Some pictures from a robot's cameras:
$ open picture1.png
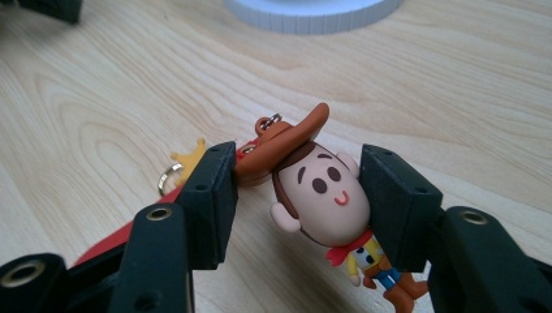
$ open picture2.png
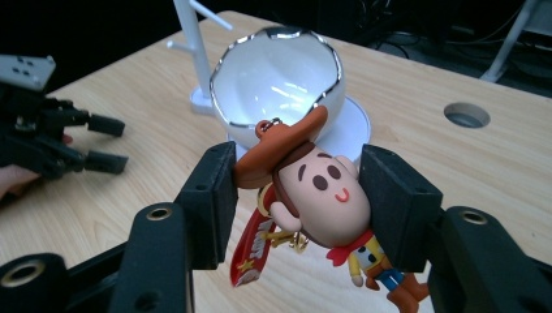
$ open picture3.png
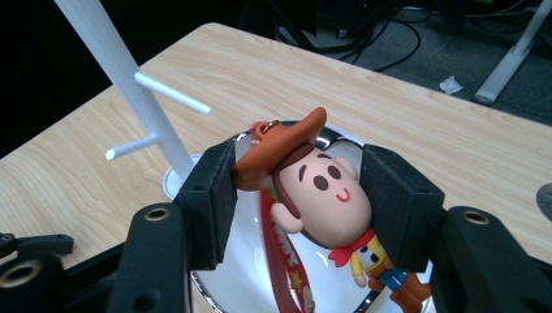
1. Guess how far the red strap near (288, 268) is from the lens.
12.9 centimetres
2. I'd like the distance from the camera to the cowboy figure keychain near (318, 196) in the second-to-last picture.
8.7 centimetres
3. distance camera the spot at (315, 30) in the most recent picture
159.6 centimetres
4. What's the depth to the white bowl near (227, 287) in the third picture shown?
18.1 centimetres
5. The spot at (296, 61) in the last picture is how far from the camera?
40.3 centimetres
